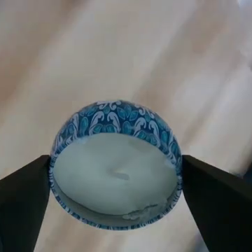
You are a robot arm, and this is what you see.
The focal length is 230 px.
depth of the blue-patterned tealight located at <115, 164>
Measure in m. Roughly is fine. 0.10 m
